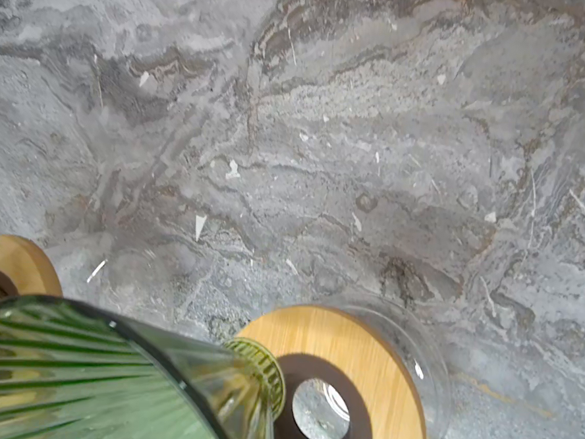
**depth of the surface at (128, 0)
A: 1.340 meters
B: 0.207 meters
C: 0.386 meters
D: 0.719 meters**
C

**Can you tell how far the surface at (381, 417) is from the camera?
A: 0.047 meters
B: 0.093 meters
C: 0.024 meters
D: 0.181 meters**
D

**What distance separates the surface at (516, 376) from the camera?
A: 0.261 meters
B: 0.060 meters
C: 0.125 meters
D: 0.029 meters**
A

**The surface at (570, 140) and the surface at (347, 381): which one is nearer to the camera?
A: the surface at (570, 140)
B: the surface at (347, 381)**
B

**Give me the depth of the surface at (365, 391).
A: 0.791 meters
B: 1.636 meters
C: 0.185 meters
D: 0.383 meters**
C

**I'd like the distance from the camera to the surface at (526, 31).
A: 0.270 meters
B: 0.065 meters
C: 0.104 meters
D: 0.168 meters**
A

